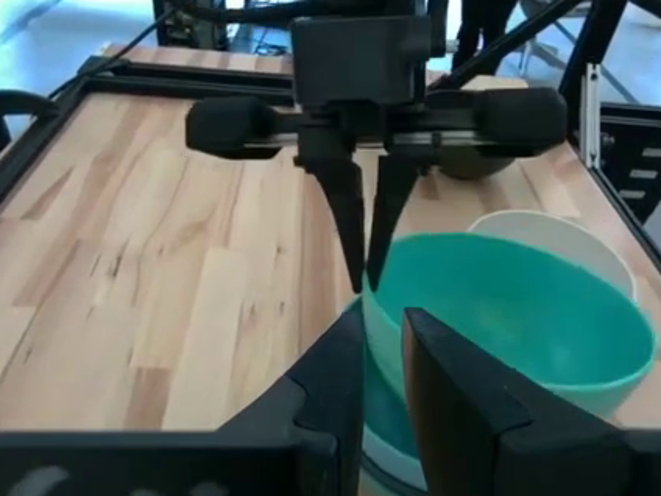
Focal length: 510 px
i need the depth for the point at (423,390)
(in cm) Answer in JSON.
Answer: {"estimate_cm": 9}
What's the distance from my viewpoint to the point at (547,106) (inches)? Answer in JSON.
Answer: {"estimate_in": 9}
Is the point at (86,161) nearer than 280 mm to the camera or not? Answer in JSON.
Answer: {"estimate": false}
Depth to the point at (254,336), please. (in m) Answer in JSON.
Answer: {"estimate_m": 0.45}
